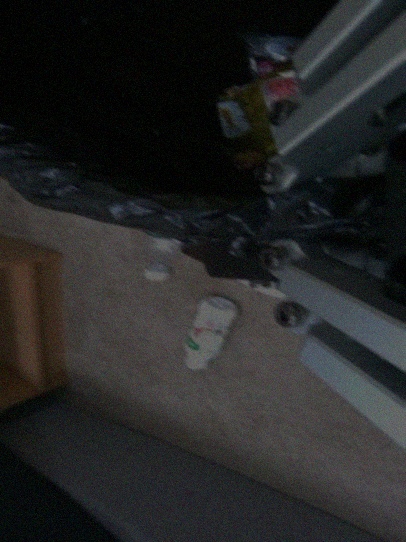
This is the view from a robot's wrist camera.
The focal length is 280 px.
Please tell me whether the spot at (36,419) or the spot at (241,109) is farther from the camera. The spot at (36,419).
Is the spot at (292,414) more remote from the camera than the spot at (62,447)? No.
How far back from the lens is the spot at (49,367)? About 776 millimetres.
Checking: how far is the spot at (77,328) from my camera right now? About 738 millimetres.
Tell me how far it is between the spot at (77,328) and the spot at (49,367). About 145 millimetres.
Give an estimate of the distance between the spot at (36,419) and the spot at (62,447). About 153 millimetres.
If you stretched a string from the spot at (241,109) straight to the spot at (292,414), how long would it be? About 464 millimetres.
